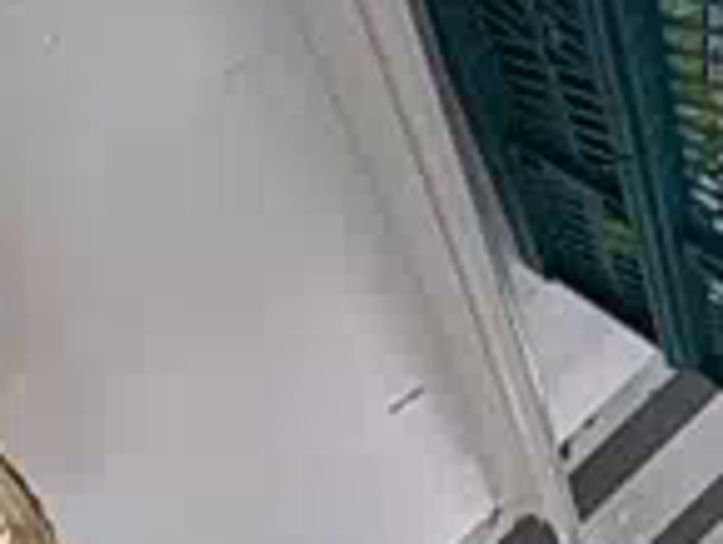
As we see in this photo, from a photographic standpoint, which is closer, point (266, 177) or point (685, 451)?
point (266, 177)

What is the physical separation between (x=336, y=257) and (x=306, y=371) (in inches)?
1.84

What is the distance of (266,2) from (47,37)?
0.202ft

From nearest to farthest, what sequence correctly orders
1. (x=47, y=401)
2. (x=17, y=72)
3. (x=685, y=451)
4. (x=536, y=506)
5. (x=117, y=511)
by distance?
(x=17, y=72) < (x=47, y=401) < (x=117, y=511) < (x=536, y=506) < (x=685, y=451)

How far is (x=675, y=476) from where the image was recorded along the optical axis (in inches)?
132.76

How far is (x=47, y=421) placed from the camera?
0.299m

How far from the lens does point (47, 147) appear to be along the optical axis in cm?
24.9

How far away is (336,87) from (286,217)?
0.141 ft

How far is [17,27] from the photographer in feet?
0.741

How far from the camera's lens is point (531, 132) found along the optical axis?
341 millimetres

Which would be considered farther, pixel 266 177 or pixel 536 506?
pixel 536 506

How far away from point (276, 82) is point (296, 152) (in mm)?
27

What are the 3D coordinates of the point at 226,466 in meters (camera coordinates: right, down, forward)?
(-0.047, 0.067, 0.372)

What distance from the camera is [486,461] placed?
50.5 cm

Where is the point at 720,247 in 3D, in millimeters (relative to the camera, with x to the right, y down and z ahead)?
(93, -7, 312)

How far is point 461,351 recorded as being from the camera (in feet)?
1.333

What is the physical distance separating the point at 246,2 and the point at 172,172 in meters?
0.048

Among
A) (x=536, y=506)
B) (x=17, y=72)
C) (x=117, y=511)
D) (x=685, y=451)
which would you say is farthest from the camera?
(x=685, y=451)

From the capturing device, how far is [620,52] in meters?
0.254

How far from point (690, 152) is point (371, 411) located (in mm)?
175

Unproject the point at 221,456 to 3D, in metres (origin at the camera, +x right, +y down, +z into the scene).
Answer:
(-0.048, 0.062, 0.365)

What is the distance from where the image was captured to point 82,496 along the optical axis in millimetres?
327

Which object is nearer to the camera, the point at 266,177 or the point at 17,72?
the point at 17,72
